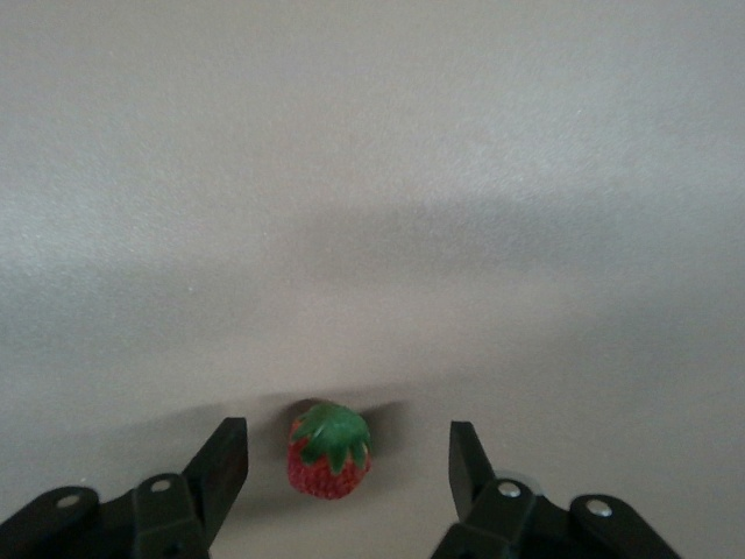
Which side of the fingers is the strawberry @ (330, 437) on, and how far over, in centimeters? Tell me briefly.
From here, 0.6 cm to the left.
In the wrist-mounted camera's picture, how far above or below the tool's aim does the strawberry @ (330, 437) appear, in centimeters? Tell me briefly.
1.0 cm up.
